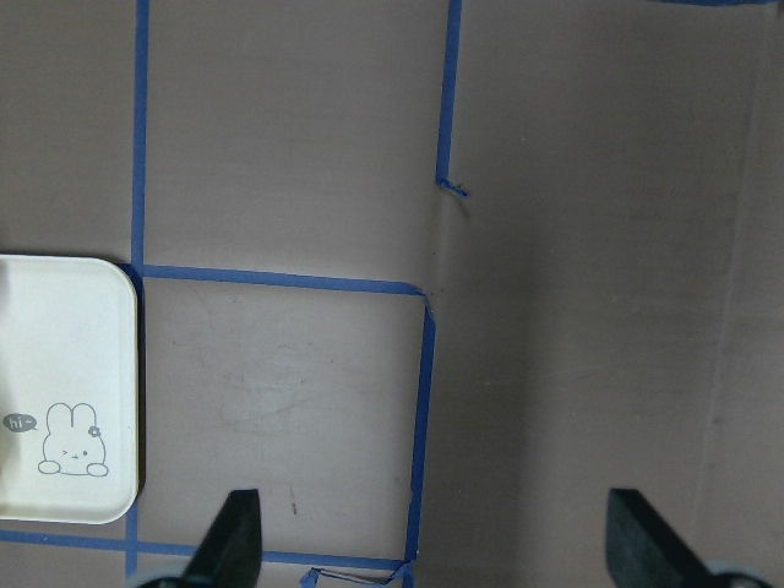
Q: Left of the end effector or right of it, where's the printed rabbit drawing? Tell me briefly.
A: To center on the printed rabbit drawing, the arm must translate left.
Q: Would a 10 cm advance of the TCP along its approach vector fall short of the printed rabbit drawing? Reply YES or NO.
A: YES
